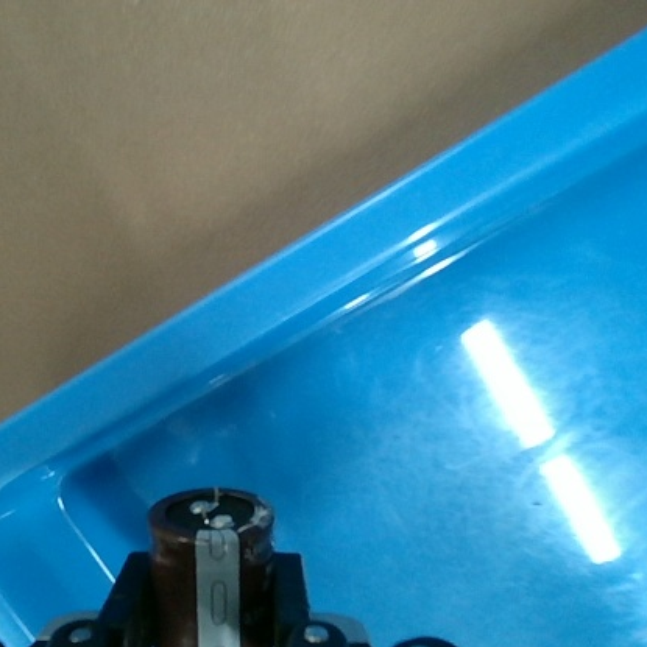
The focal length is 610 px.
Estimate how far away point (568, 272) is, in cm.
15.2
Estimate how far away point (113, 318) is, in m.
0.168
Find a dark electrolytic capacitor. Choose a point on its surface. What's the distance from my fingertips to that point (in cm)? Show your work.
Where the fingertips would meet: pixel (213, 609), depth: about 16.4 cm
Dark electrolytic capacitor: pixel (212, 552), depth: about 12.9 cm
Ahead = object depth - fingertip depth = 12.9 - 16.4 = -3.5 cm
Right of the fingertips: about 0.2 cm
Down from the fingertips: about -2.6 cm
Straight-line distance = sqrt(ahead^2 + right^2 + down^2) = sqrt((-3.5)^2 + 0.2^2 + (-2.6)^2) = 4.4 cm
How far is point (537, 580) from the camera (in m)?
0.176
